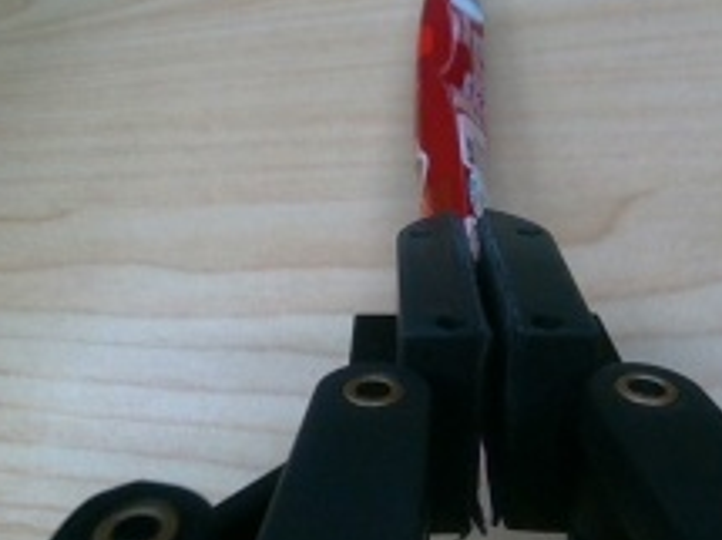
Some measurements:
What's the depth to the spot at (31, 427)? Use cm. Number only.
15
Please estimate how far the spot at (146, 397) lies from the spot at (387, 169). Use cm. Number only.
7
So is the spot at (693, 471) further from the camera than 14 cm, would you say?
no
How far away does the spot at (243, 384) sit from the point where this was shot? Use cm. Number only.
15
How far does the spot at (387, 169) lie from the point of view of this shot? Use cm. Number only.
17
